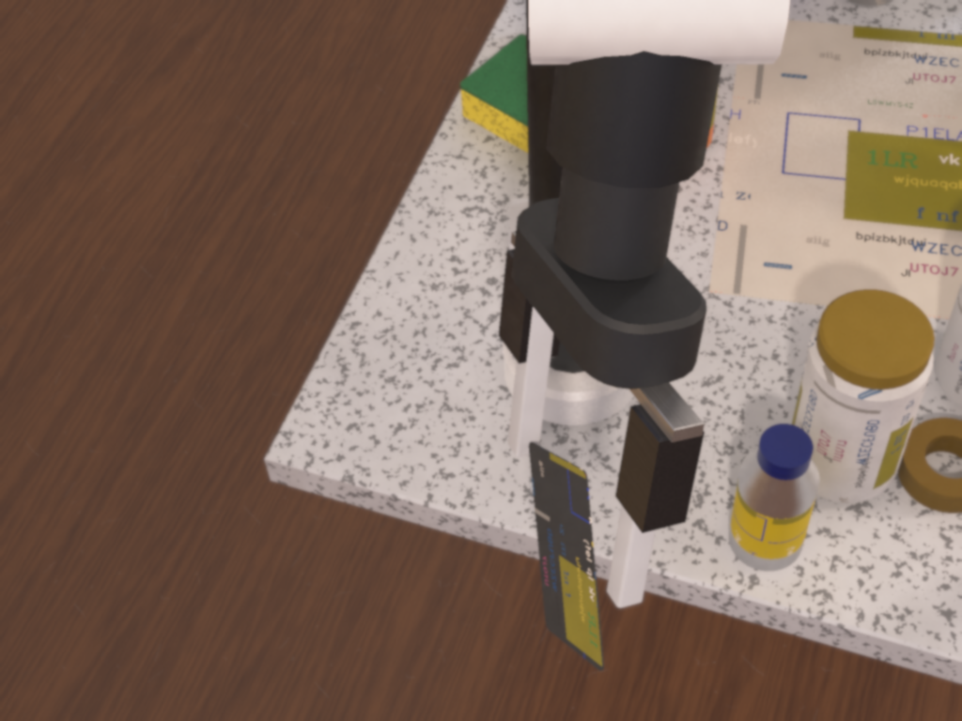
The bottle seen at (774, 499) and the card seen at (566, 553): distance (inches)?
Answer: approx 10.2 in
The jar seen at (863, 390) and the spot at pixel (836, 371): distance (inches)?
Answer: approx 0.7 in
The spot at pixel (640, 606) and the spot at pixel (66, 616): distance (inches)?
Answer: approx 24.3 in
The spot at pixel (483, 422) and the spot at pixel (702, 314): distance (inches)?
Answer: approx 18.7 in
The spot at pixel (825, 69) and the spot at pixel (902, 74): distance (inches)?
Answer: approx 2.3 in
What's the camera's distance to the jar seen at (863, 390) (inches)?
Answer: I'd say 32.3 in.
Guess how far the bottle seen at (774, 499) is from the lens. I need it in inches.
Answer: Close to 32.6 in.
How much more depth does the spot at pixel (902, 74) have than the card seen at (566, 553) (inches)?
Answer: 21.3 in more distance.
